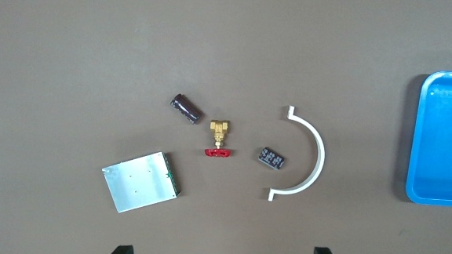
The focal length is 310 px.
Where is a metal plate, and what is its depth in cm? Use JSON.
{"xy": [141, 181], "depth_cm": 61.4}
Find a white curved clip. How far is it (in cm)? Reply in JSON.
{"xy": [321, 151], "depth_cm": 61.0}
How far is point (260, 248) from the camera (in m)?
0.671
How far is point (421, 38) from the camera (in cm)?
59.2
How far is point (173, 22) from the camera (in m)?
0.599
